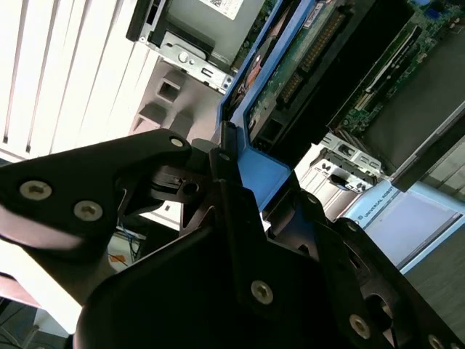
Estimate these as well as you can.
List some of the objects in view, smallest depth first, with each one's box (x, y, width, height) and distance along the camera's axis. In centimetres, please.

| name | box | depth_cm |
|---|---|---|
| gray plastic part | [157, 70, 28, 34] | 44.0 |
| gray plastic part | [169, 114, 24, 24] | 45.5 |
| gray plastic part | [130, 103, 37, 32] | 45.5 |

